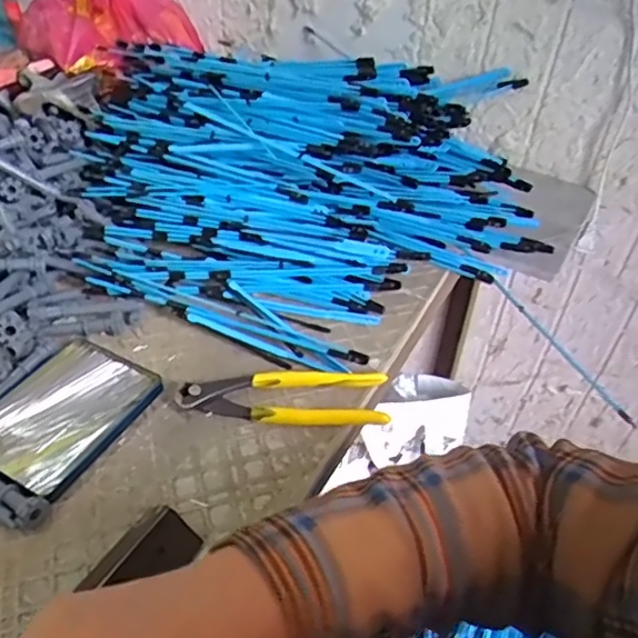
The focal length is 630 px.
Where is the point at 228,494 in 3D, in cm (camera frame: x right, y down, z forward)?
(-6.4, 12.4, 44.7)

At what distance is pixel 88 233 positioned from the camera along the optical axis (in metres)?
0.625

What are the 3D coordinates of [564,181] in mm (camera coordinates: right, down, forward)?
(283, -159, 731)

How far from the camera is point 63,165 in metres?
0.668

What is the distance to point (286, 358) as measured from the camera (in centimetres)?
53.1

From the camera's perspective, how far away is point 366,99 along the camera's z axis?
0.591m

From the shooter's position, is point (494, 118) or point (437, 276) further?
point (494, 118)

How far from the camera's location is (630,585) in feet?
0.888

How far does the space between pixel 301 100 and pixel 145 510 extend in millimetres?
413

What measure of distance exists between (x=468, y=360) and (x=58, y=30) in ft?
2.408

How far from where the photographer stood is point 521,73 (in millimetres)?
685

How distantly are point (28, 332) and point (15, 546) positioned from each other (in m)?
0.183

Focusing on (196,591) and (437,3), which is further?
(437,3)

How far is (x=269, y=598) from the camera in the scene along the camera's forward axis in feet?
0.803

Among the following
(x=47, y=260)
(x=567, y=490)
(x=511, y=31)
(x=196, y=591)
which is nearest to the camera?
(x=196, y=591)

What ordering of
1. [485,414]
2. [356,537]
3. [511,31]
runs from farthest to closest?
[485,414] → [511,31] → [356,537]

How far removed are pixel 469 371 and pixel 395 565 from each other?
2.458 feet

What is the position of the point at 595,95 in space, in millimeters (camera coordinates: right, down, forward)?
(293, -238, 672)

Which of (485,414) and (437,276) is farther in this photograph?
(485,414)

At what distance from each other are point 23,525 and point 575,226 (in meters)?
0.587

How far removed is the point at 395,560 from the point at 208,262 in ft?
1.253

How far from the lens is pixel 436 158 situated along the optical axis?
0.668 m

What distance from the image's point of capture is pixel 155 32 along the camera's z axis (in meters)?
0.798
